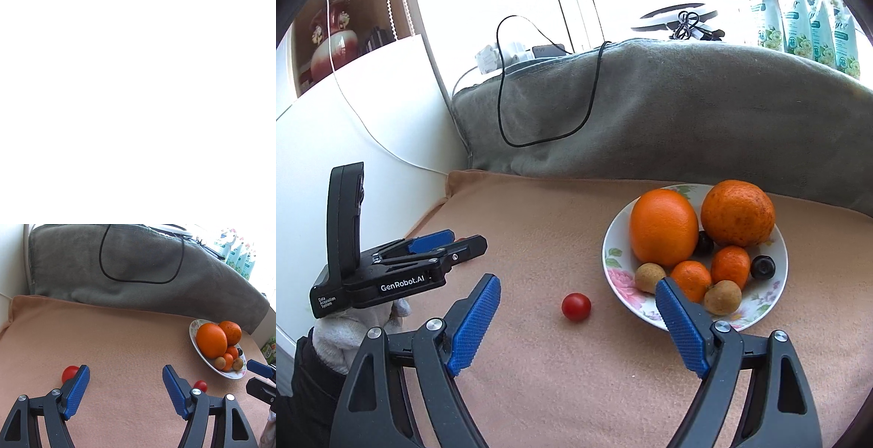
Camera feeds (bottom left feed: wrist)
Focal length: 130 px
Along the camera's viewing axis, the peach cushion located at [124, 345] is 218 mm out.
Point [161, 342] has a depth from the camera of 244 mm.
Measured point to point, point [169, 383] and the peach cushion located at [124, 345] are 131 mm apart.
